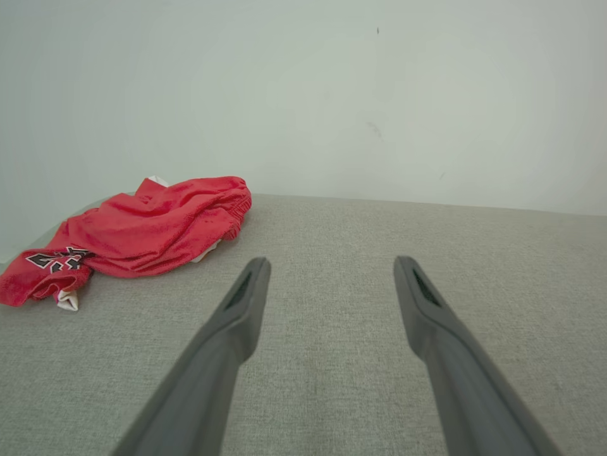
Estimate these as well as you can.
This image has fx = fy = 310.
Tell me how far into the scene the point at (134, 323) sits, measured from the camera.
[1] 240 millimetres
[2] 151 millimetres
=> 1
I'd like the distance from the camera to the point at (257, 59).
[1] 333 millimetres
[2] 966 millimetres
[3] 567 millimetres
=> 3
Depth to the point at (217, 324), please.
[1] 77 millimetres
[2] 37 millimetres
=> 1
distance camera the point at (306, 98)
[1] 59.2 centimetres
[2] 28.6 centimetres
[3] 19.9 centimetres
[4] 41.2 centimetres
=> 1
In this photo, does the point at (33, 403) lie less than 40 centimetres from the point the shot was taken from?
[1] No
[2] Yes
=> 2
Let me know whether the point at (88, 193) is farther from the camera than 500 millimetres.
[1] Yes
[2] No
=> 1
